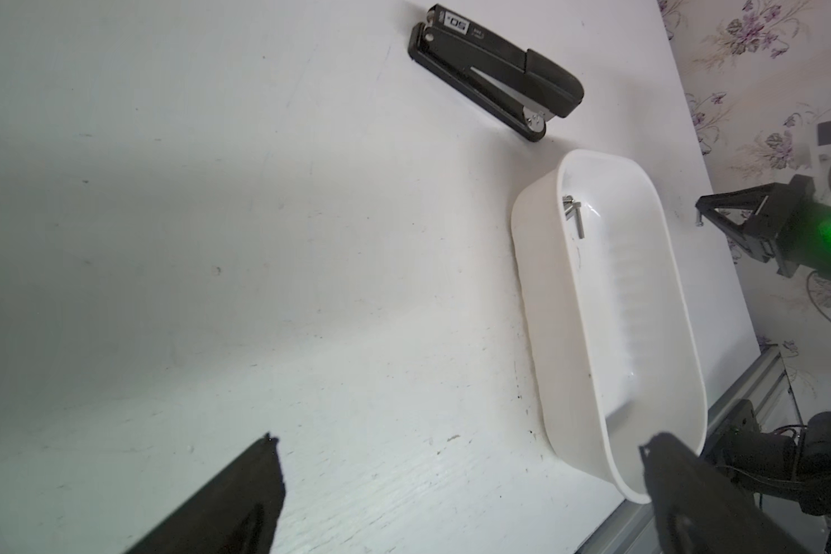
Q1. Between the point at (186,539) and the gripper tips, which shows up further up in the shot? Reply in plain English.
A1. The gripper tips are further up in the shot.

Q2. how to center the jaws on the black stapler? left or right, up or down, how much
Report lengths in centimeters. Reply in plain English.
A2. Move 2.3 cm right and 6.4 cm up to align with the black stapler.

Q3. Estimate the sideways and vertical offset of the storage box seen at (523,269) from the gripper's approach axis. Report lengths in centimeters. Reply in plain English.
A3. In the end effector's frame, pointing the fingers straight at the storage box seen at (523,269) calls for a shift of 4.6 cm right and 7.1 cm down.

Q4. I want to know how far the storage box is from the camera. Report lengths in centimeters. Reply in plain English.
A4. The storage box sits about 30.9 cm away.

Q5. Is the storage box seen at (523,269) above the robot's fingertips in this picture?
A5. Yes.

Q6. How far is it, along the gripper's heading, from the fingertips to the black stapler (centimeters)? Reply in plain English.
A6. Approximately 27.6 cm.

